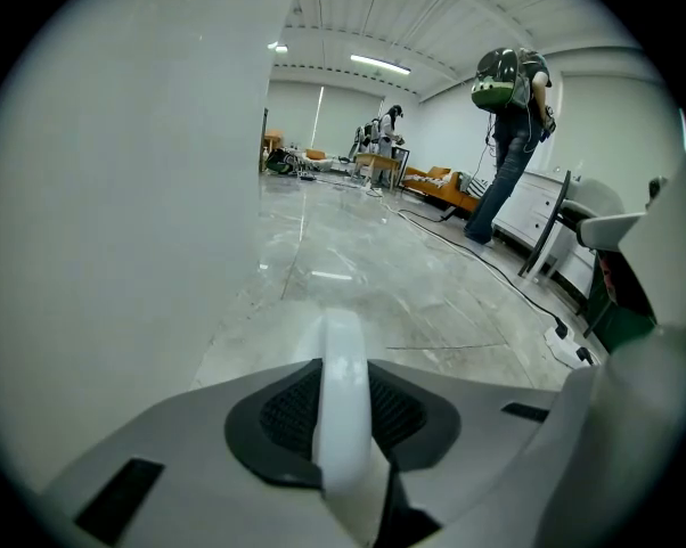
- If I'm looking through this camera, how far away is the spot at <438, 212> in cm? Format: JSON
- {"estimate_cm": 176.0}
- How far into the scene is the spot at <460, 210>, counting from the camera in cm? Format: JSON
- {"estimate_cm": 217.1}
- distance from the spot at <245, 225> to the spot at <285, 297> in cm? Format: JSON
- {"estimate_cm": 11.5}
